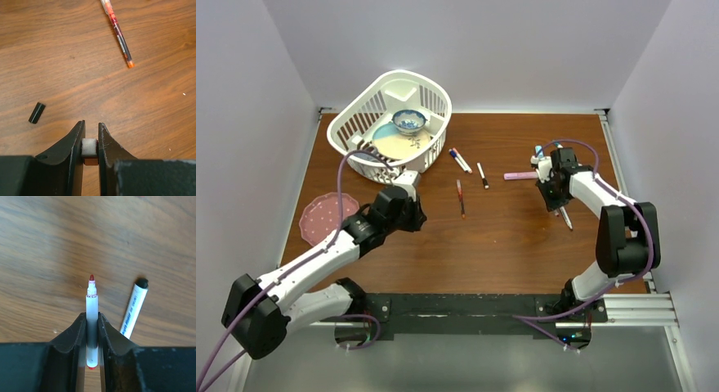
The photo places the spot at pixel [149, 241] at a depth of 145 millimeters.
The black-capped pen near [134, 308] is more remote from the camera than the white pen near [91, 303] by 52 millimeters.
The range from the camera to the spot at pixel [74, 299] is 169 millimeters.
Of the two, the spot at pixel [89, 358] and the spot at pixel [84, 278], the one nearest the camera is the spot at pixel [89, 358].
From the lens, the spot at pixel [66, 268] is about 150 millimeters away.
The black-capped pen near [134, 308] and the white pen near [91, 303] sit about 68 millimeters from each other.
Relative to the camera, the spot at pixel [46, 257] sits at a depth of 143 millimeters.
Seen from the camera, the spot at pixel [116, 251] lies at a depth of 147 millimeters.
